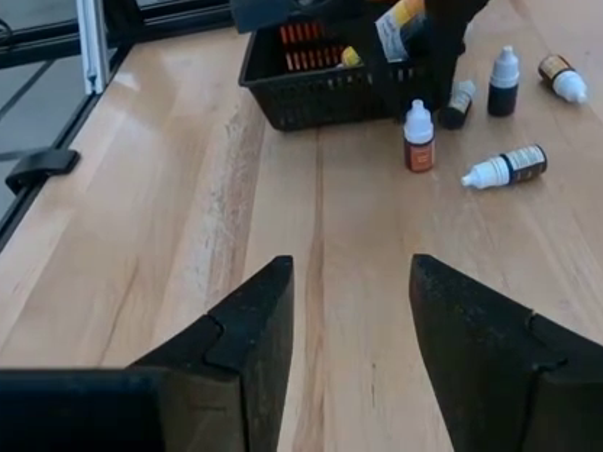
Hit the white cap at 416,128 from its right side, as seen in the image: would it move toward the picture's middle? Yes
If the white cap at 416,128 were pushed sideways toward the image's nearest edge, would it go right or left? Right
